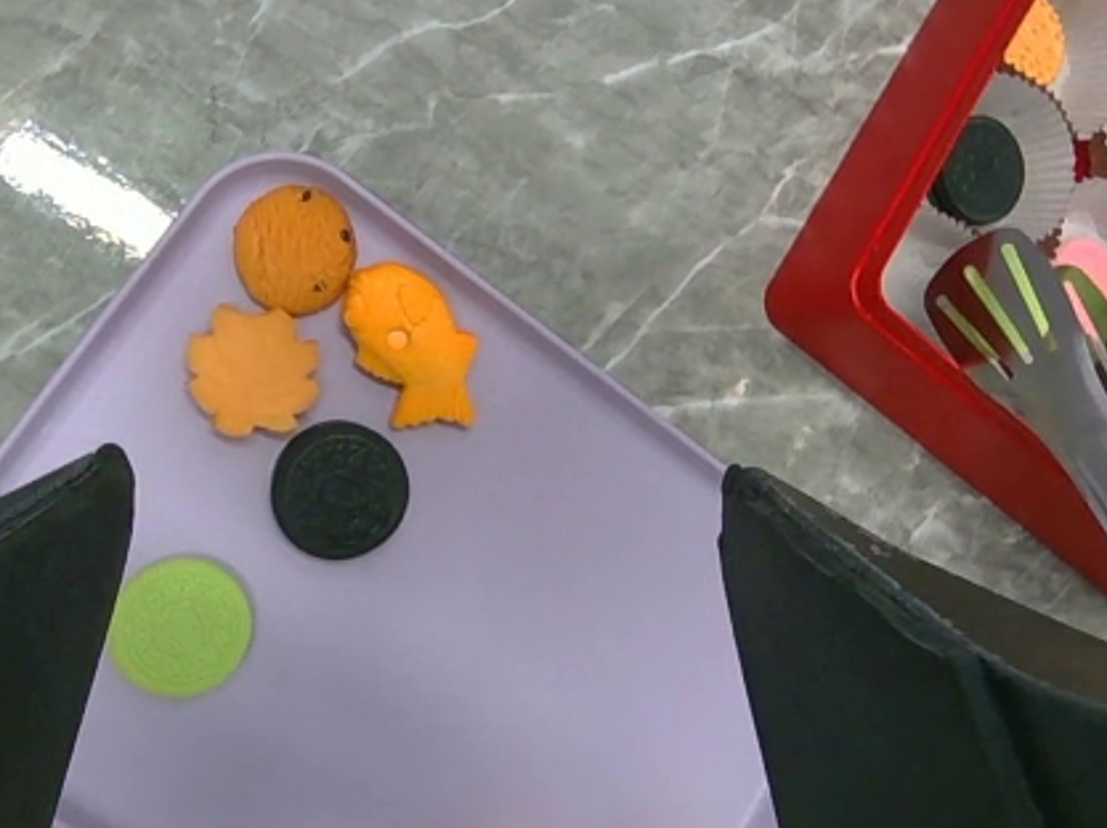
From the camera's view, which side of the green disc at [181, 630] should you push, right or left, to slide it away from the orange fish at [410, 346]? -> right
In pixel coordinates where y counts downward from the top row, which of the orange fish at [410, 346] or the black disc at [341, 479] has the smaller y value? -> the orange fish
To increase the gap between the green disc at [181, 630] and the orange fish at [410, 346] by moving only the green disc at [181, 630], do I sweep it left or right in the image? -> left
